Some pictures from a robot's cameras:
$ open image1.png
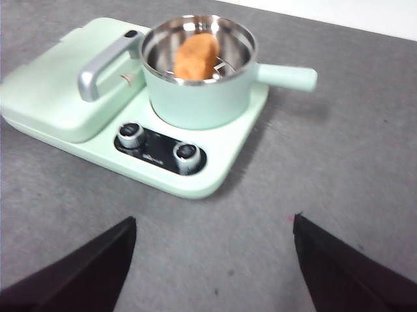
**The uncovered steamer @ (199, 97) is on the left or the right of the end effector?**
left

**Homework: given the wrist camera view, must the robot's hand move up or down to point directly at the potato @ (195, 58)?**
up

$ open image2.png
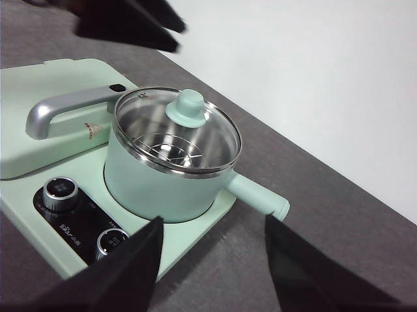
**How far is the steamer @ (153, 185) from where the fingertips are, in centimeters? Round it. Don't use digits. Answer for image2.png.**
twenty centimetres

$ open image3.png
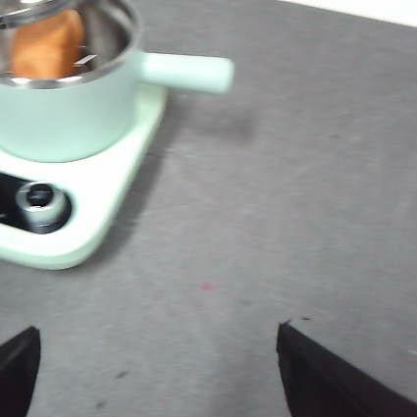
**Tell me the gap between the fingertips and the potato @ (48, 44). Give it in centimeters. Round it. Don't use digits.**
thirty-two centimetres

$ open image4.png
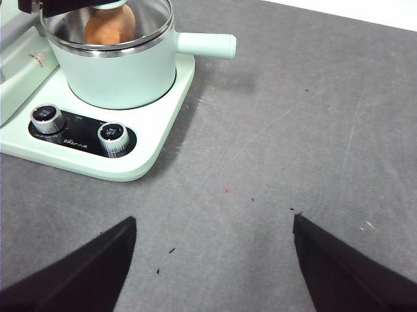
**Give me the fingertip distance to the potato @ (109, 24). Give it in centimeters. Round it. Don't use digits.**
thirty-three centimetres

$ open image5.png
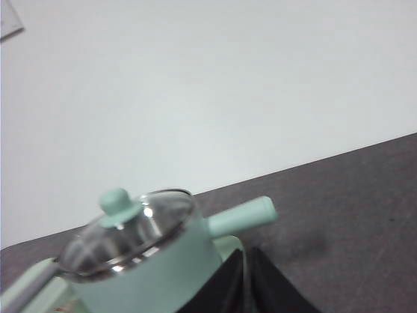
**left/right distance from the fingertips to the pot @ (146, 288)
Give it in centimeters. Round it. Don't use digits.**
nine centimetres left

